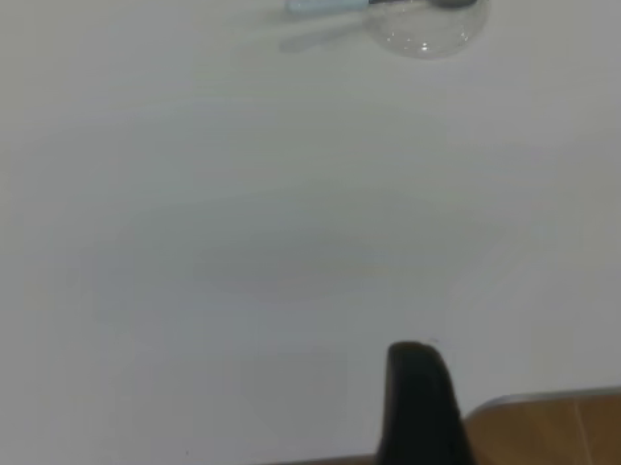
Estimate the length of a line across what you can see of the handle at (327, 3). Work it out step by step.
Physical size ≈ 5.8 cm
Opposite edges: (285, 7), (367, 1)
Size in the image = sqrt((367 - 285)^2 + (7 - 1)^2) = 82 px
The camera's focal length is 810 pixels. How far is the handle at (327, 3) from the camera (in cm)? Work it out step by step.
Depth = focal length * physical size / size in the image = 810 * 5.8 / 82 = 57.3 cm
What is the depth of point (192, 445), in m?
0.455
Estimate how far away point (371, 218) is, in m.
0.510
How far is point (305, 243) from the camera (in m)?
0.504
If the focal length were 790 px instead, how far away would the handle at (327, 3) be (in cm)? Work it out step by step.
Depth = focal length * physical size / size in the image = 790 * 5.8 / 82 = 55.9 cm
